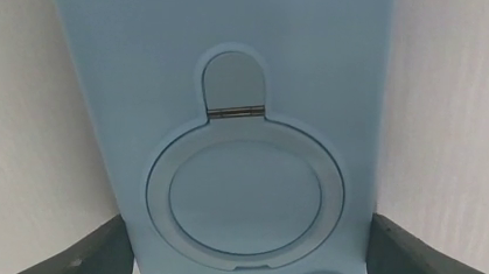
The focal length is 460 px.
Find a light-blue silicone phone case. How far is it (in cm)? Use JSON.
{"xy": [225, 19], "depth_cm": 9.6}
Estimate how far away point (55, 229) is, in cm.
15.1
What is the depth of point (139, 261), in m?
0.14
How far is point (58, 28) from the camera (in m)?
0.11
